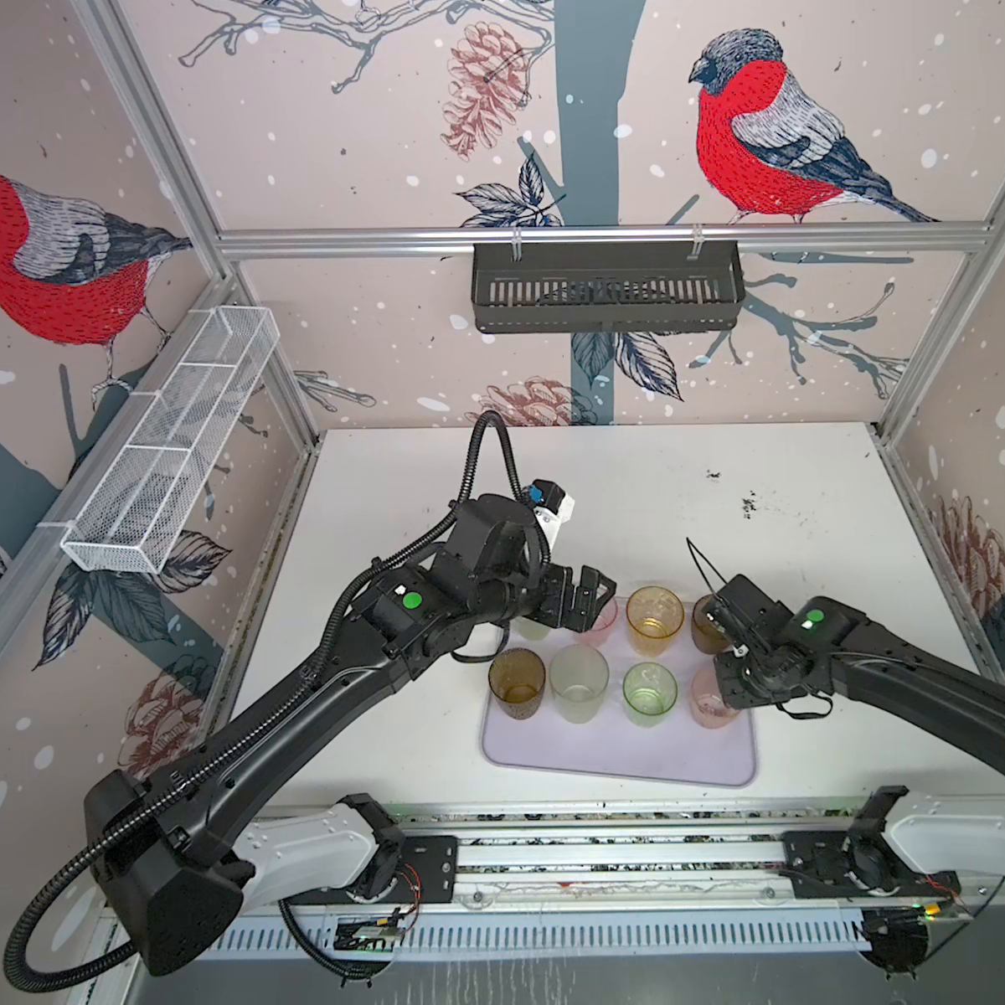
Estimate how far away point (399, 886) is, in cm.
72.8
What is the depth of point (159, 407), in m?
0.778
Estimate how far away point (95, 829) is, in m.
0.395
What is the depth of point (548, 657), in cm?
81.5
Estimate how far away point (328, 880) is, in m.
0.597
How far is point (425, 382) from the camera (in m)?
1.172
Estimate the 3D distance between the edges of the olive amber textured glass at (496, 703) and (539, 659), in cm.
11.4
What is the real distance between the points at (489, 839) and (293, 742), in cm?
45.1
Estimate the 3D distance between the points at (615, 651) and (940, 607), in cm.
54.0
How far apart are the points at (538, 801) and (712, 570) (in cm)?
38.3
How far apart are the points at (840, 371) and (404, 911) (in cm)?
111.1
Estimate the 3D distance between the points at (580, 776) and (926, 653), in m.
0.482
